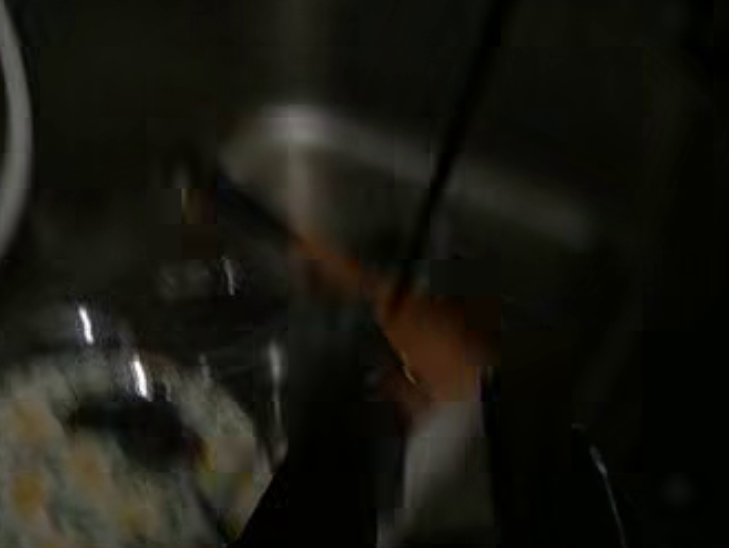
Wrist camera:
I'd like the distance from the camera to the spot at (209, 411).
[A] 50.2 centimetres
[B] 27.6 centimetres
A
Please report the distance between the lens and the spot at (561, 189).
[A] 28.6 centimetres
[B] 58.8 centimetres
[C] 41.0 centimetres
B
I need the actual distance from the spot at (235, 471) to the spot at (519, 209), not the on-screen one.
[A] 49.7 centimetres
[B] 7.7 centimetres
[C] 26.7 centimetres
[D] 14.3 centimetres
C
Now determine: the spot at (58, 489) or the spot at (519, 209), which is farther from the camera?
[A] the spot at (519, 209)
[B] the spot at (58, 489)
A
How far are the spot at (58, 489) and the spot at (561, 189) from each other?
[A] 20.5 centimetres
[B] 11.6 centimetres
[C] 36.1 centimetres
C
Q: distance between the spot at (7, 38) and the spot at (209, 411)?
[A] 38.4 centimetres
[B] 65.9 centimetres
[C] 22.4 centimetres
C
